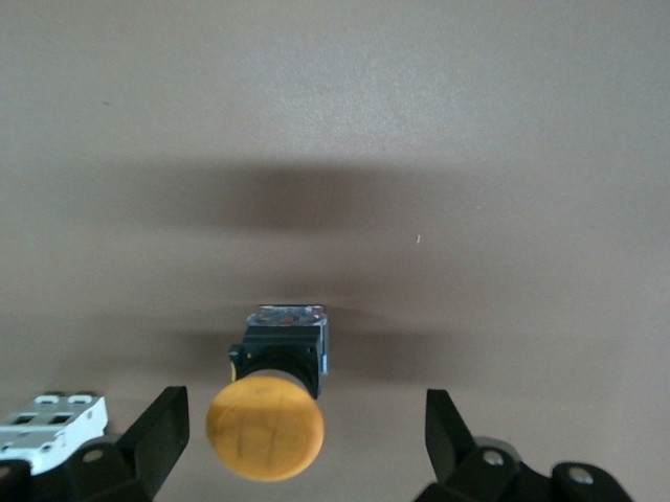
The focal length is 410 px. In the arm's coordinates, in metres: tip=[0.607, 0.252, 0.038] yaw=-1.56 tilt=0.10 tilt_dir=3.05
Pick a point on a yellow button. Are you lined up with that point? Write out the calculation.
Yellow button: pixel (264, 420)
Going straight down, the gripper lands at: (310, 399)
Error right in the picture ≈ -0.012 m
Error up in the picture ≈ 0.016 m, after correcting for the viewing angle (in raw pixels, the point is below the landing spot)
Picture right, in the arm's axes = (cos(yaw), sin(yaw)) = (cos(-1.56), sin(-1.56)) = (0.011, -1.000)
Picture up, in the arm's axes = (-sin(yaw), cos(yaw)) = (1.000, 0.011)
Move = error right * picture right + error up * picture up = -0.012 * (0.011, -1.000) + 0.016 * (1.000, 0.011) = (0.016, 0.012) m
New position = tip + move = (0.607, 0.252) + (0.016, 0.012) = (0.623, 0.264) m
Length of the move = sqrt(0.016^2 + 0.012^2) = 0.02000 m
Lined up (within 0.02 m)? 0.02000 >= 0.02, so no
